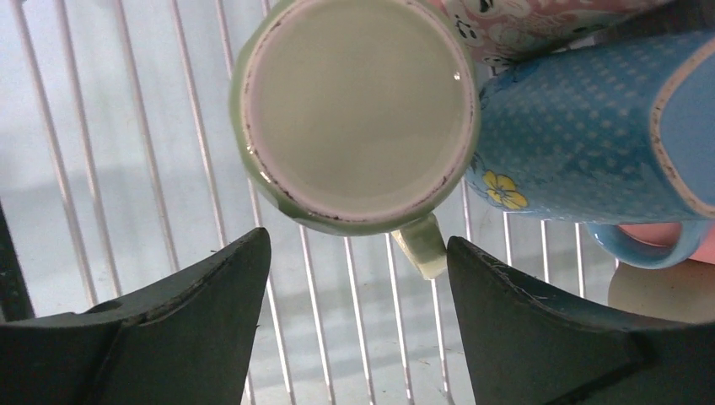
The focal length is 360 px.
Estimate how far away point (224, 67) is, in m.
0.228
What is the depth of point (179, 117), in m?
0.228
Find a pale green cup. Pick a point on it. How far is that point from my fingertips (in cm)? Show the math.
Where the fingertips would meet: at (355, 247), depth ≈ 14.9 cm
Pale green cup: at (356, 100), depth ≈ 11.3 cm
Forward = object depth - fingertip depth = 11.3 - 14.9 = -3.6 cm
Right of the fingertips ≈ 0.1 cm
Down from the fingertips ≈ -5.0 cm
Distance = sqrt(forward^2 + right^2 + down^2) = sqrt((-3.6)^2 + 0.1^2 + (-5.0)^2) = 6.2 cm
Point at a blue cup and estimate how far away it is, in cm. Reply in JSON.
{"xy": [594, 155], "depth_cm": 11.8}
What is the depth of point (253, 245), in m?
0.132
